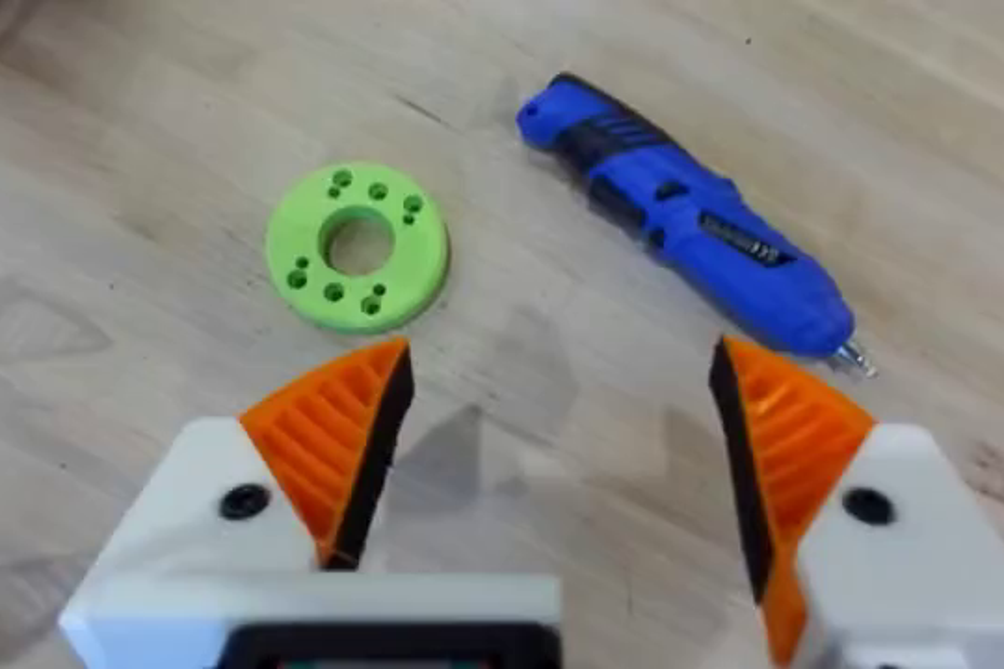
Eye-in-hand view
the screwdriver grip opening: 2 inches
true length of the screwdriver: 9 inches
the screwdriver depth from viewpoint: 13 inches
